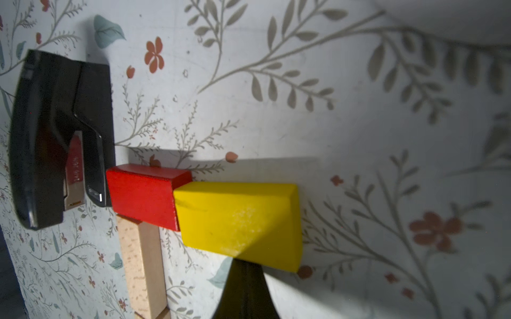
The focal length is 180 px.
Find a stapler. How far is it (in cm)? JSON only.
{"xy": [62, 102], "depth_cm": 10.3}
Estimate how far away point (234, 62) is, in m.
0.081
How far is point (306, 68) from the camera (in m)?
0.069
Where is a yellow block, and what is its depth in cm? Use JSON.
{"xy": [238, 219], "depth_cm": 7.5}
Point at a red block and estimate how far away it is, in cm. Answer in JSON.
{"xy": [142, 186], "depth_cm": 10.2}
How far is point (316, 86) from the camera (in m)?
0.068
